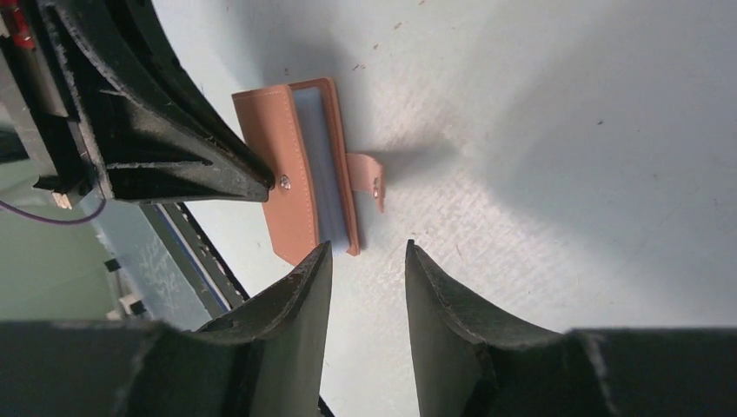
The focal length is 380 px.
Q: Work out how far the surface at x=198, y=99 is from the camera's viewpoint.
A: 8 in or so.
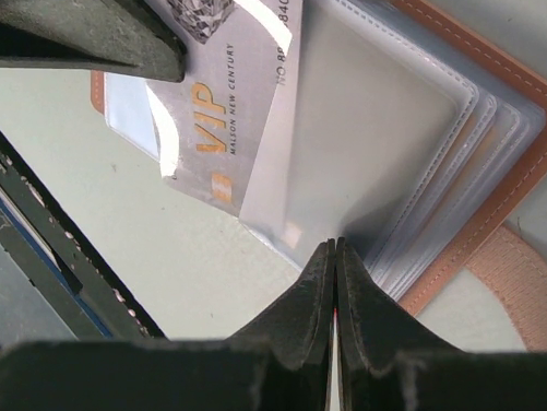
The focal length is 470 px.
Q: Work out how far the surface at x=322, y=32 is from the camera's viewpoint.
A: 5 in or so.
